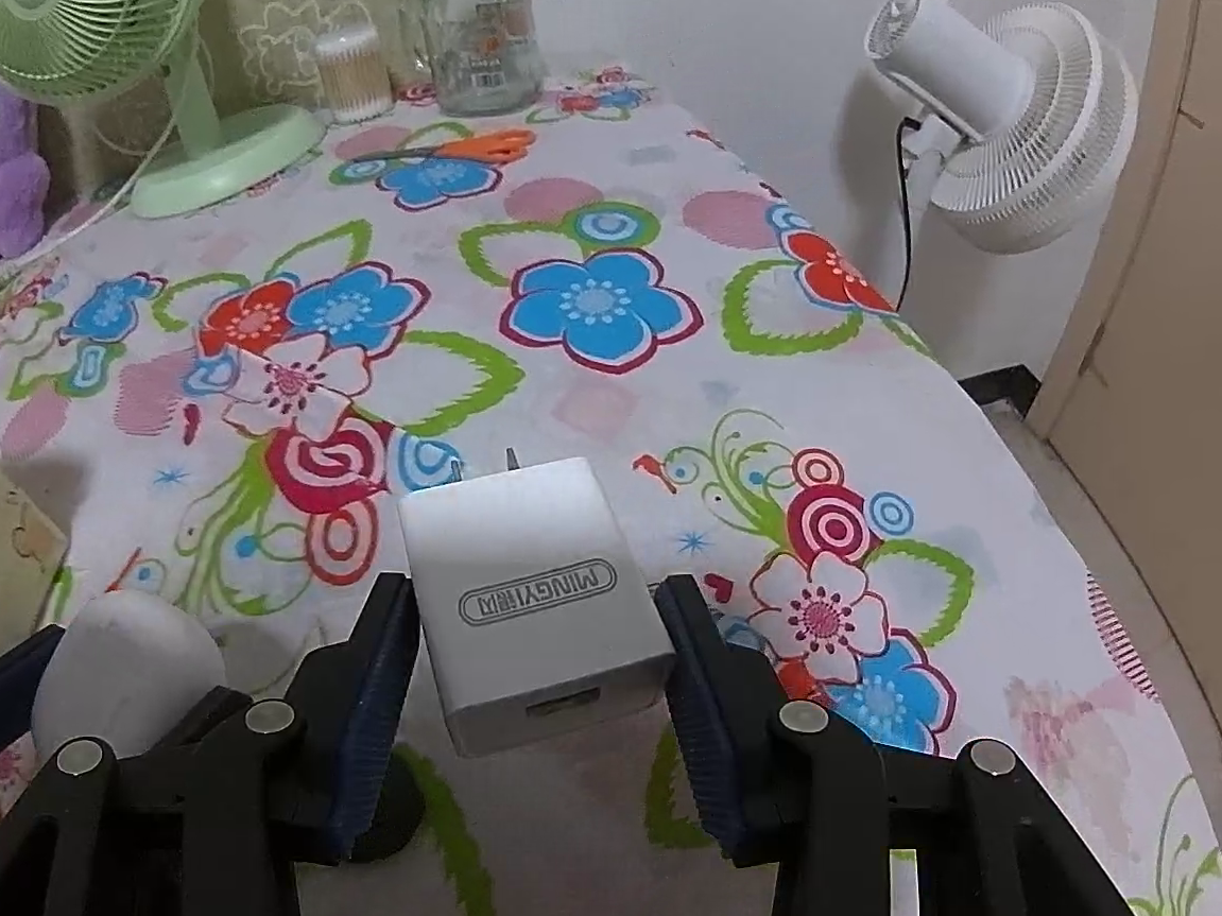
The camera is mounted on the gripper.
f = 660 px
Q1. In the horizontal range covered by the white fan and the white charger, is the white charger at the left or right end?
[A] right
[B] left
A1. B

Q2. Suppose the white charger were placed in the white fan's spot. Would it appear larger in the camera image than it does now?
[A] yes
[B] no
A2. B

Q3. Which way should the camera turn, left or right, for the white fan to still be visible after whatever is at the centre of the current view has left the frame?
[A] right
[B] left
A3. A

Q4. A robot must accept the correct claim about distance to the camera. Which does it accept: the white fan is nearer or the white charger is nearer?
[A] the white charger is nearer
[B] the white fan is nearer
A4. A

